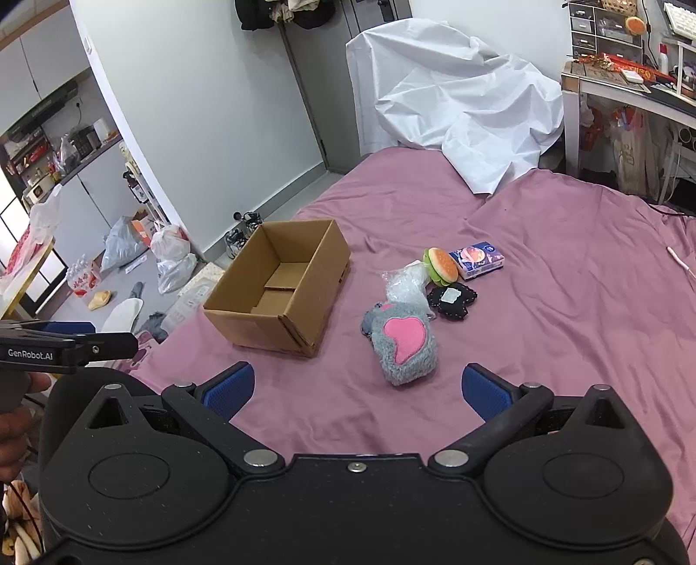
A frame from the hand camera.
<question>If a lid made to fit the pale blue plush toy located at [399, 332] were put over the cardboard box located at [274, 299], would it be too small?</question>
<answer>yes</answer>
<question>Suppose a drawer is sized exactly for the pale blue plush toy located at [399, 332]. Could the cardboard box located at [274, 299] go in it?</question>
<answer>no</answer>
